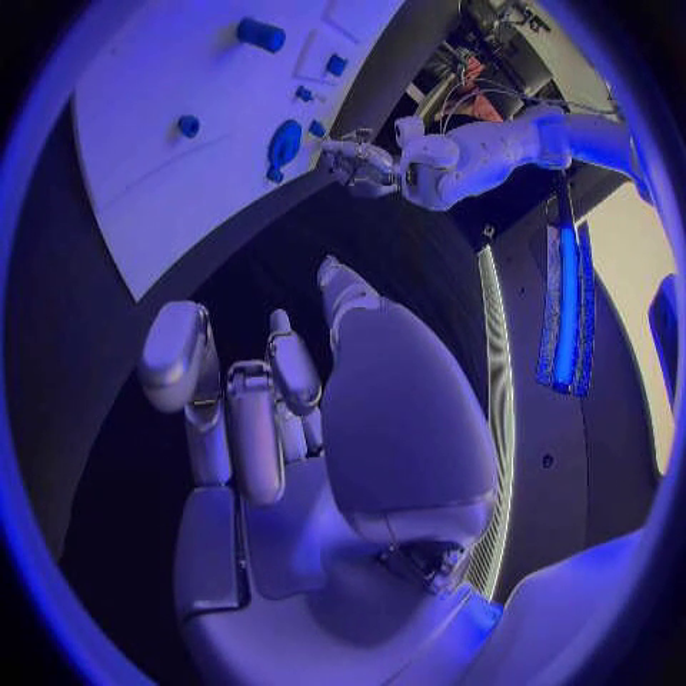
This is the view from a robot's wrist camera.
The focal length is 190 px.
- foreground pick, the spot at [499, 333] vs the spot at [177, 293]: The spot at [177, 293]
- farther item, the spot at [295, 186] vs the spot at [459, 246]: The spot at [459, 246]
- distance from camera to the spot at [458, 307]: 5 ft
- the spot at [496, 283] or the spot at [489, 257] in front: The spot at [496, 283]
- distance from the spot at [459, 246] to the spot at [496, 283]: 2 ft
